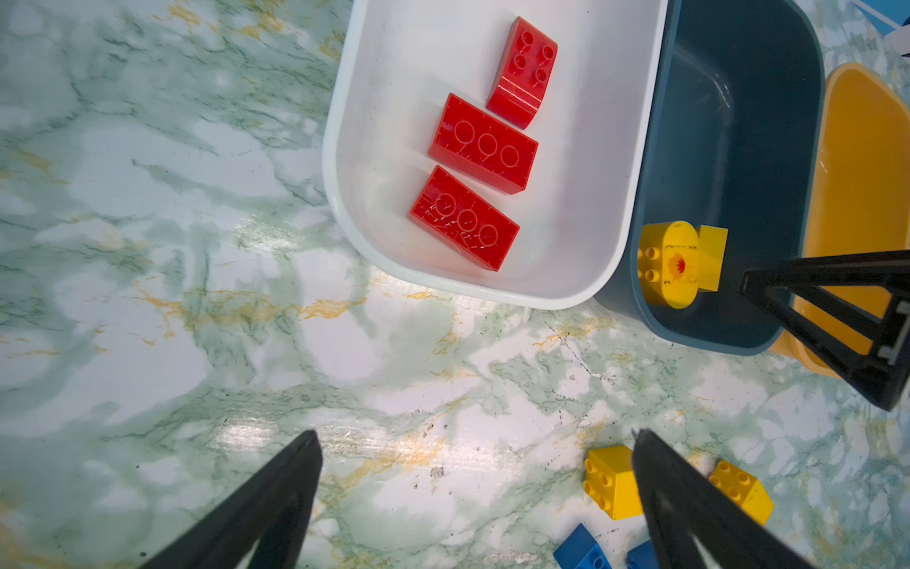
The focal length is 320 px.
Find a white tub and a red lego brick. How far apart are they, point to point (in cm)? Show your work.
White tub: at (422, 48), depth ≈ 20.6 cm
Red lego brick: at (450, 210), depth ≈ 19.4 cm
Offset in the image plane ≈ 10.1 cm
Depth offset = 20.6 - 19.4 = 1.2 cm
Straight-line distance = √(offset in the image plane² + depth offset²) = √(10.1² + 1.2²) = 10.2 cm
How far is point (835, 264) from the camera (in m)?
0.17
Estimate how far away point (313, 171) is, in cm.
18.9
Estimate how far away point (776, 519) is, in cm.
34.6
